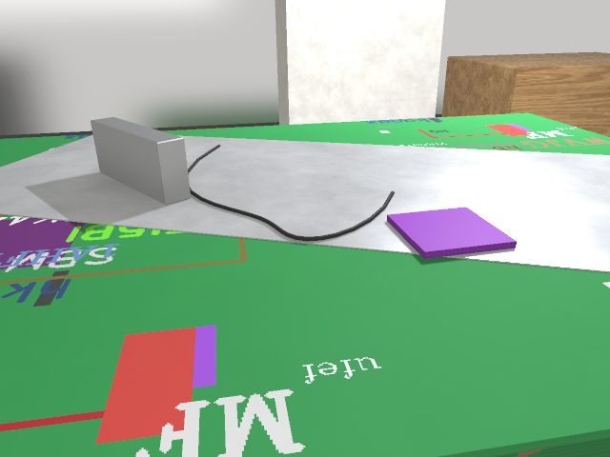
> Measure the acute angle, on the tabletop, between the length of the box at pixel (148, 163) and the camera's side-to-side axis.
Approx. 47 deg
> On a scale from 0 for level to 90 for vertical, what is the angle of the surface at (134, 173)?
Approx. 90 deg
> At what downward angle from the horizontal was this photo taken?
Approx. 24 deg
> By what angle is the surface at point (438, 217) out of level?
Approx. 0 deg
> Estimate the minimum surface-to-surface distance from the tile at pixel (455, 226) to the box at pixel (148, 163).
Approx. 161 millimeters
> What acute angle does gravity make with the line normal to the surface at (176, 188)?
Approx. 90 deg
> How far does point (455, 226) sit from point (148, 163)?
Approx. 238 millimeters
